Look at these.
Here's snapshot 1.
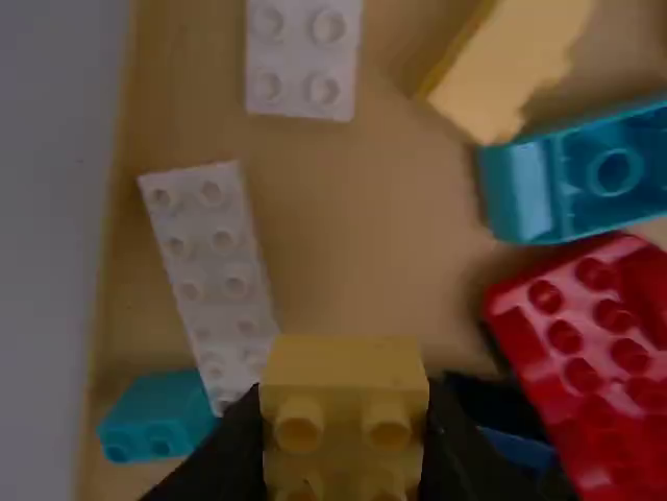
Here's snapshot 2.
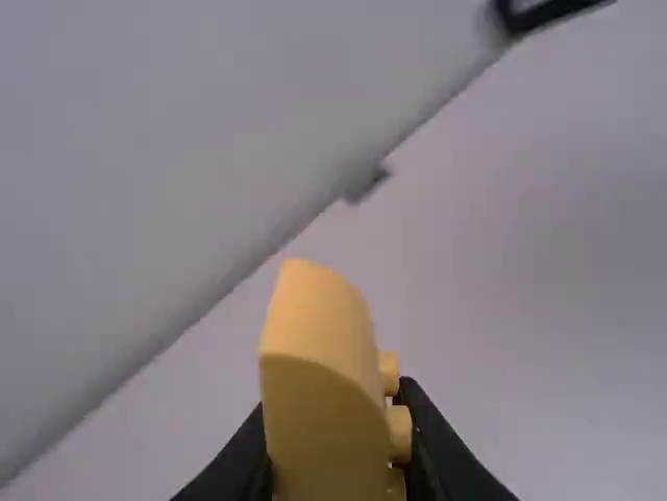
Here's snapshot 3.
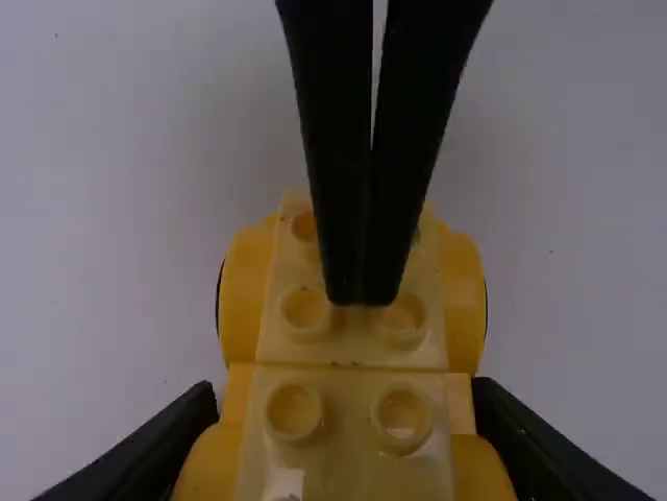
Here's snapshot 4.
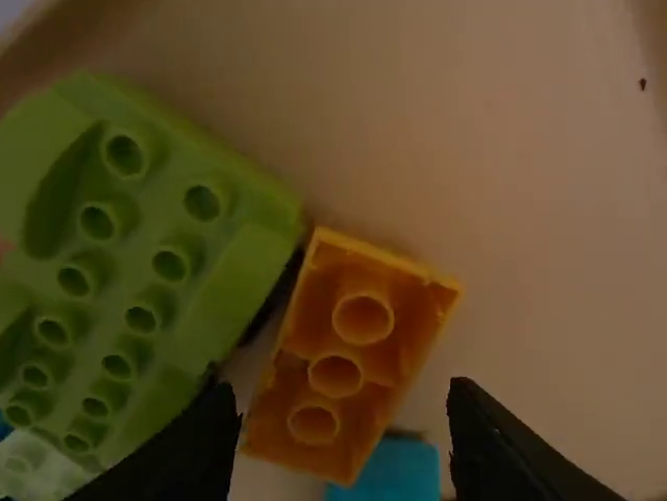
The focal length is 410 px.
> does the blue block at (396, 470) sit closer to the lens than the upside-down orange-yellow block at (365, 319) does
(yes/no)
no
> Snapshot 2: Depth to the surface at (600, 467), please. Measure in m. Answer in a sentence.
It's 0.265 m away.
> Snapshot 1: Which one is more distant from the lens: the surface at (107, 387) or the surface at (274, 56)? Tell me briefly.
The surface at (107, 387), I'd say.
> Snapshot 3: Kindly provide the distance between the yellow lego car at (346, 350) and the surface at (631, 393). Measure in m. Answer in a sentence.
That's roughly 0.086 m.
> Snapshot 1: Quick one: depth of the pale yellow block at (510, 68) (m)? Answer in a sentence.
I'd say 0.095 m.
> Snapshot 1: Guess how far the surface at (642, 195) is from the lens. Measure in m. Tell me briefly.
Close to 0.117 m.
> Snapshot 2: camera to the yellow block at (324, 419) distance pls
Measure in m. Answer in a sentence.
That's 0.063 m.
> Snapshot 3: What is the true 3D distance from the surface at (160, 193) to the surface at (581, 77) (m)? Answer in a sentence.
I'd say 0.173 m.
